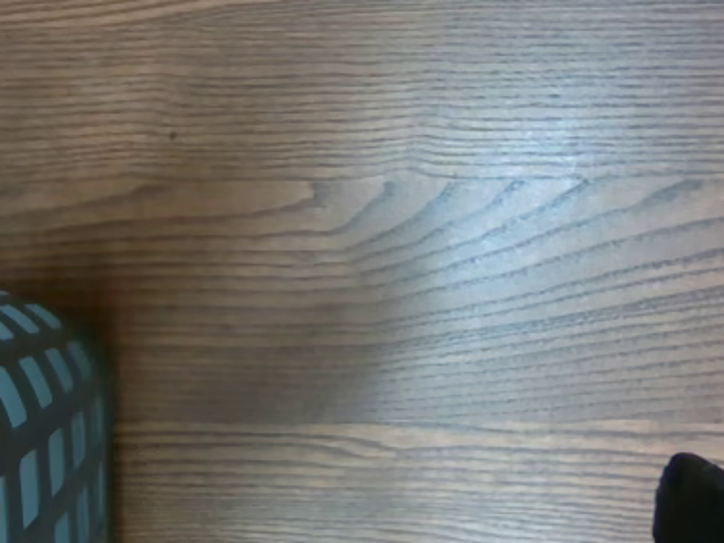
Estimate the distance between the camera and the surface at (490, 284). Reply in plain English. It's about 31.5 centimetres away.
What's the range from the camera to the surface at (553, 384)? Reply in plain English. Roughly 31.9 centimetres.
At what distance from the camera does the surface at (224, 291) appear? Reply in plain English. The depth is 31.6 centimetres.
